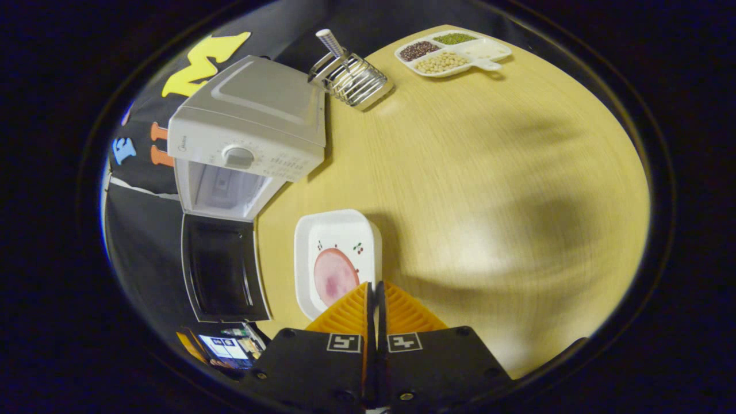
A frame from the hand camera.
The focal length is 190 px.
estimated depth of the point at (437,335) = 62 mm
estimated 3D distance, the point at (306,79) to the white square plate located at (336,241) = 400 mm
depth of the white square plate located at (336,241) = 200 mm
more distant: the microwave located at (253,129) or the wooden table located at (489,172) = the microwave
the point at (230,121) z distance from camera = 144 mm
depth reading for the point at (306,79) = 295 mm
